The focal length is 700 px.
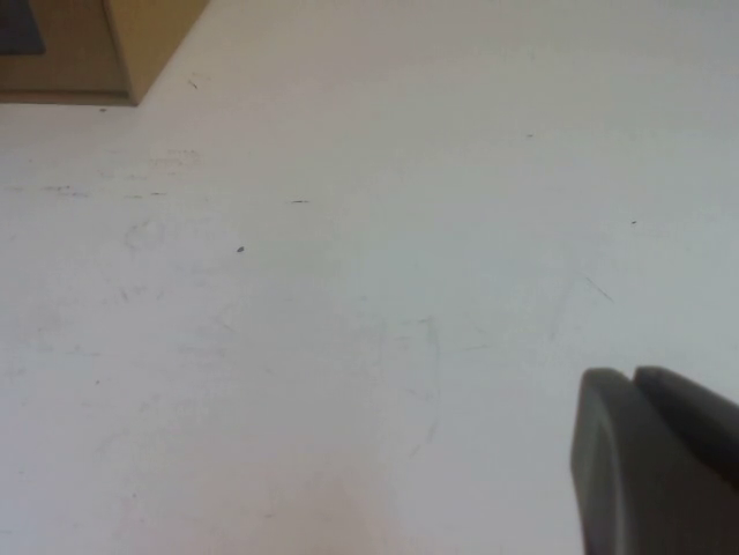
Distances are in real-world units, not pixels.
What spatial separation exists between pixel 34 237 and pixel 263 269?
125 mm

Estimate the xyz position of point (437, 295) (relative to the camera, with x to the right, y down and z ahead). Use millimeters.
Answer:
(35, 5, 317)

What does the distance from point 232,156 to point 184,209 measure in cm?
5.4

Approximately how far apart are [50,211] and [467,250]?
0.223 meters

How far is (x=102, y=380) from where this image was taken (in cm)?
28.8

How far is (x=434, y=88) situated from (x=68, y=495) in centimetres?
33.0

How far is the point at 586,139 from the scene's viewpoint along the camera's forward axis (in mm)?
407

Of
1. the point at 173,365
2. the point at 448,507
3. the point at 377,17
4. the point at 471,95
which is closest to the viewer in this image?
the point at 448,507

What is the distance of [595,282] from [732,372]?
6.7cm

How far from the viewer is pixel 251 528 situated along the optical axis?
23.7 cm

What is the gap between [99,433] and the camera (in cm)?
26.9

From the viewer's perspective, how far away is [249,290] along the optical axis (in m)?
0.324

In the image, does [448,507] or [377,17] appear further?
[377,17]

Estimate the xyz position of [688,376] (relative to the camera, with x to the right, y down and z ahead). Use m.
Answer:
(0.130, 0.036, 0.278)

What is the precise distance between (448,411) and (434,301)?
61 millimetres

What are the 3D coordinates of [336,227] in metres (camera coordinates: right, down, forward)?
(-0.012, -0.030, 0.357)

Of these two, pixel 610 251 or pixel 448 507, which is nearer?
pixel 448 507

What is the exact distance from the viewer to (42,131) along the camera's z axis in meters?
0.439

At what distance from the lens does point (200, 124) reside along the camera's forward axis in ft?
1.436

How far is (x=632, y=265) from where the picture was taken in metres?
0.326

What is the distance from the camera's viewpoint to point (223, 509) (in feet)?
0.799

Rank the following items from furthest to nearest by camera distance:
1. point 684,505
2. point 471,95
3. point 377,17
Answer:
point 377,17
point 471,95
point 684,505
